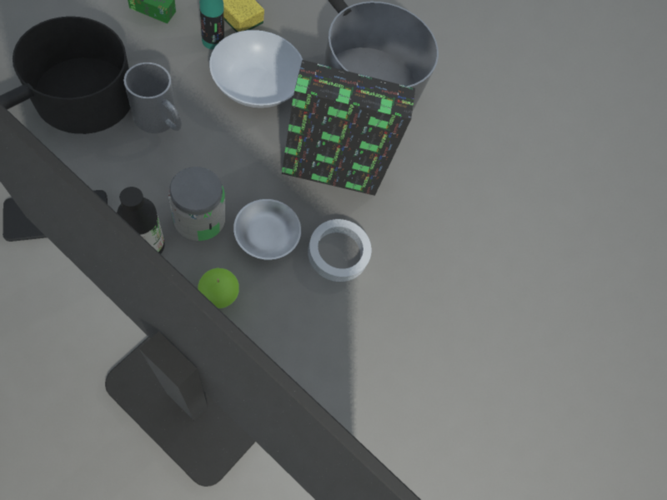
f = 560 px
Q: What's the distance from my viewpoint to the bottle at (141, 217), in mm? Tell me briefly.
A: That's 773 mm.
Q: What's the distance from my viewpoint to the bowl at (256, 68), in mm? Tell me briefly.
A: That's 1066 mm.
Q: What's the distance from my viewpoint to the spot at pixel (539, 461), in mm? Tell me briefly.
A: That's 859 mm.
